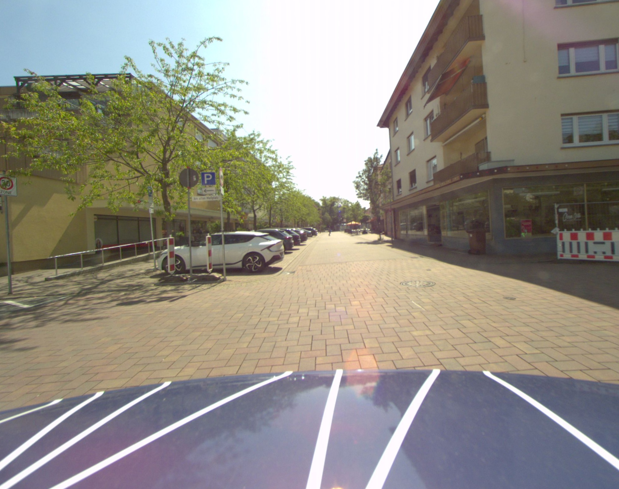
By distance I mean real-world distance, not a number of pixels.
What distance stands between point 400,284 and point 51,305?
351 inches

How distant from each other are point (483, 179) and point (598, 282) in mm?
5097

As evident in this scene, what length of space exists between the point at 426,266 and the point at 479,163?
486 centimetres

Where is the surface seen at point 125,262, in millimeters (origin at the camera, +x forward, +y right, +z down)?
(15287, -8861, 844)

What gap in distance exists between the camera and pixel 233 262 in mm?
10871

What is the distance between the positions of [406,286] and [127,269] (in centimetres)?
1319

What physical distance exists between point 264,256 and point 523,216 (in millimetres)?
13695

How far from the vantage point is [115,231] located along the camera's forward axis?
19.0 m

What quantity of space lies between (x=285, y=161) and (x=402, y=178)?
12208mm

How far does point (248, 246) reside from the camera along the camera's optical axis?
10.9 m

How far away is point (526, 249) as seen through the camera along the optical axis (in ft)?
34.8

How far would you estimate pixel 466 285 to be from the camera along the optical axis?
6.68 m

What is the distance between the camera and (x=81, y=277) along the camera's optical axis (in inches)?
503

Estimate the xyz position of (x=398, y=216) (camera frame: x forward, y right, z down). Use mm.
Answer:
(26143, 8553, -2645)

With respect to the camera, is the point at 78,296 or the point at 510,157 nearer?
the point at 78,296

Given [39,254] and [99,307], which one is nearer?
[99,307]

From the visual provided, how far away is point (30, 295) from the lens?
31.3 ft

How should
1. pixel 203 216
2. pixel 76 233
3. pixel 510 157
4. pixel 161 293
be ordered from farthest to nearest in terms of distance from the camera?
pixel 203 216, pixel 76 233, pixel 510 157, pixel 161 293

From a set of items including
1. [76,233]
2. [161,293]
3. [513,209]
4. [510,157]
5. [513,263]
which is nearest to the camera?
[161,293]

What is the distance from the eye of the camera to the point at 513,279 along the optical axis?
7.09 m

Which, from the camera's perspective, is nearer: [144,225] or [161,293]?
[161,293]

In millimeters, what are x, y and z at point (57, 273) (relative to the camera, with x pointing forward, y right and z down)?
(13977, -10878, 1203)

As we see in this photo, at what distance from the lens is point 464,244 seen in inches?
534
